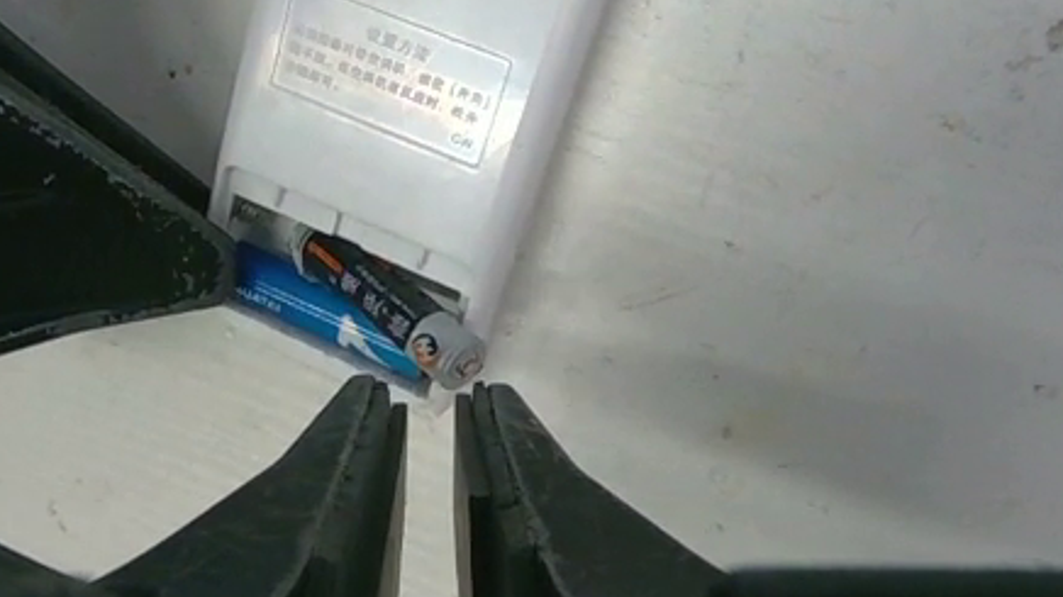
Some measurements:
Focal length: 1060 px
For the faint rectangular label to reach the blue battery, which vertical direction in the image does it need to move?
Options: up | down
down
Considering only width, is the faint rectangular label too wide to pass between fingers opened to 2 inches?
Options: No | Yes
No
